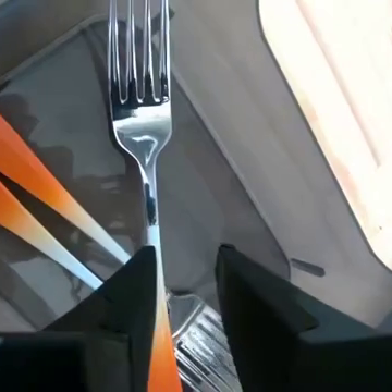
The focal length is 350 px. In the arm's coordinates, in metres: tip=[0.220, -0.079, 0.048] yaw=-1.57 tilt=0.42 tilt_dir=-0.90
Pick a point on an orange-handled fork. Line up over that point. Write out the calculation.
Orange-handled fork: pixel (143, 143)
Going straight down, the gripper lands at: (136, 225)
Error right in the image ≈ 0.001 m
Error up in the image ≈ 0.038 m
Image right, in the arm's axes = (cos(yaw), sin(yaw)) = (cos(-1.57), sin(-1.57)) = (0.001, -1.000)
Image up, in the arm's axes = (-sin(yaw), cos(yaw)) = (1.000, 0.001)
Move = error right × image right + error up × image up = 0.001 × (0.001, -1.000) + 0.038 × (1.000, 0.001) = (0.038, -0.001) m
New position = tip + move = (0.220, -0.079) + (0.038, -0.001) = (0.258, -0.080) m
Length of the move = √(0.038² + (-0.001)²) = 0.038 m
Lined up to begin with (within 0.02 m)? 0.038 ≥ 0.02, so no
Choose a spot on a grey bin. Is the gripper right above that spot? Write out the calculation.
Grey bin: pixel (246, 233)
Going straight down, the gripper lands at: (136, 225)
Error right in the image ≈ 0.062 m
Error up in the image ≈ -0.008 m
Image right, in the arm's axes = (cos(yaw), sin(yaw)) = (cos(-1.57), sin(-1.57)) = (0.001, -1.000)
Image up, in the arm's axes = (-sin(yaw), cos(yaw)) = (1.000, 0.001)
Move = error right × image right + error up × image up = 0.062 × (0.001, -1.000) + (-0.008) × (1.000, 0.001) = (-0.008, -0.062) m
New position = tip + move = (0.220, -0.079) + (-0.008, -0.062) = (0.212, -0.141) m
Length of the move = √((-0.008)² + (-0.062)²) = 0.063 m
Lined up (within 0.02 m)? 0.063 ≥ 0.02, so no
